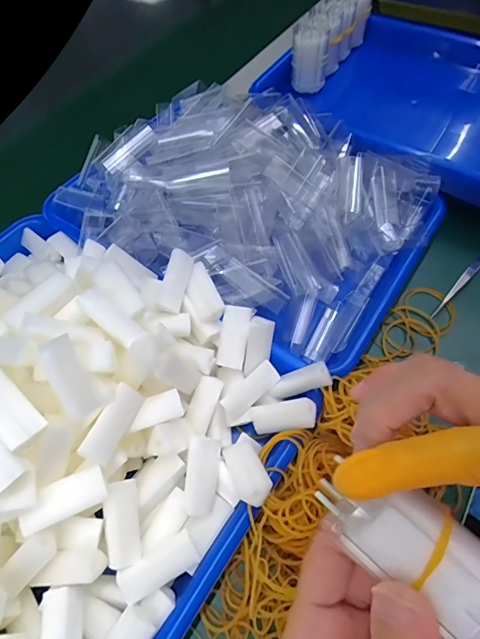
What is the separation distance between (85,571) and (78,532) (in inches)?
0.79

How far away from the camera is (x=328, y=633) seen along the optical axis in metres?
0.169

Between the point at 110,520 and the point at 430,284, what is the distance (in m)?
0.395

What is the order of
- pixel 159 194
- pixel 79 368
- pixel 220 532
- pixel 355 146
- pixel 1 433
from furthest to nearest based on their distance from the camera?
pixel 355 146, pixel 159 194, pixel 220 532, pixel 79 368, pixel 1 433

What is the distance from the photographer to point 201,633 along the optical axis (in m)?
0.250

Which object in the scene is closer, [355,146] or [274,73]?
[355,146]

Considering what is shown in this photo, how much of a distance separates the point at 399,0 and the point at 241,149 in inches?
19.78

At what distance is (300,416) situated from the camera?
0.912 ft

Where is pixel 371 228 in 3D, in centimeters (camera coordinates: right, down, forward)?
(11.8, -8.1, 36.6)

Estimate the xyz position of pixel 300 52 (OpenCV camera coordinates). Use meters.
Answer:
(0.068, -0.305, 0.465)

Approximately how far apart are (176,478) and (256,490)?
6.0 centimetres

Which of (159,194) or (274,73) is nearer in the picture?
(159,194)

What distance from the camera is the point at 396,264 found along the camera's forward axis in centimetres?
38.0

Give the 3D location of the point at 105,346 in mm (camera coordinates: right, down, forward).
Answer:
(-79, 16, 240)

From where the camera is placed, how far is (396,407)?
0.158m

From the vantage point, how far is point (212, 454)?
0.866ft

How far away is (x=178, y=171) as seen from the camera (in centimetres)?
36.8

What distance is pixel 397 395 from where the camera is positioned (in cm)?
15.8

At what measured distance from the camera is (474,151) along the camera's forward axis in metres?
0.445

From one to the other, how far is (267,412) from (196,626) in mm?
137

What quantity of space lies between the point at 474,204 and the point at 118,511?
41.6cm

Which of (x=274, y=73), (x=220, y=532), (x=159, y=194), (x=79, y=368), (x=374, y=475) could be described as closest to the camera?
(x=374, y=475)

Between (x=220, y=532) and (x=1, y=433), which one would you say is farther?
(x=220, y=532)
